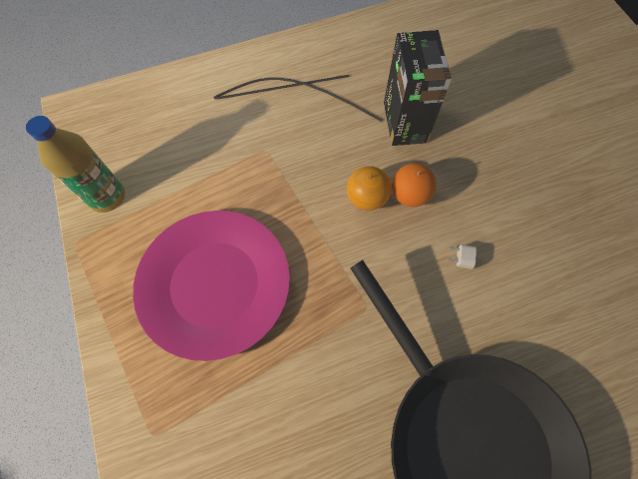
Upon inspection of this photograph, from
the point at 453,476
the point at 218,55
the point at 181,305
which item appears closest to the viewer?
the point at 453,476

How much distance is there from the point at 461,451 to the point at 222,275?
0.41 meters

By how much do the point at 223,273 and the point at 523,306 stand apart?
451 millimetres

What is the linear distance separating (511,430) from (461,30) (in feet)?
2.37

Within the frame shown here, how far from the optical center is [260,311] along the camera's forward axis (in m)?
0.63

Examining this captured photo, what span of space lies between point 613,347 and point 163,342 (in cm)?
63.7

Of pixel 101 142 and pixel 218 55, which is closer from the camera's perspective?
pixel 101 142

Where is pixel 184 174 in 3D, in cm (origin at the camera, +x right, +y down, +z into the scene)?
(-22.7, -11.0, 73.2)

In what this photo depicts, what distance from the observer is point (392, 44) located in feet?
2.76

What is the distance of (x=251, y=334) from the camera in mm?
611

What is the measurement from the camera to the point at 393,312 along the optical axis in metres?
0.58

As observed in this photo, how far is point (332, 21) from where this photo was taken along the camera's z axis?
0.86 metres

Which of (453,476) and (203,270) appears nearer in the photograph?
(453,476)

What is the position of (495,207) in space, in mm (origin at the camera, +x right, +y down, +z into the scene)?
(288, -53, 703)

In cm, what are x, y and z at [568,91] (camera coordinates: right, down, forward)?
(45.7, -27.1, 79.3)

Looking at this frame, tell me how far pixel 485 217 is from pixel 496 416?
0.30m

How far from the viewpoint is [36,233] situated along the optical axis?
1.70 metres

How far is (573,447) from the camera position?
0.54 m

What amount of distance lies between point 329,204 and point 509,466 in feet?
1.46

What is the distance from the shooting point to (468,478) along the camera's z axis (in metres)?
0.55

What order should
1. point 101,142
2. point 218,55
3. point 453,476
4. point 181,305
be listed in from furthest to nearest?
1. point 218,55
2. point 101,142
3. point 181,305
4. point 453,476

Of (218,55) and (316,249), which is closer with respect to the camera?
(316,249)

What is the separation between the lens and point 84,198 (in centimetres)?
65.9
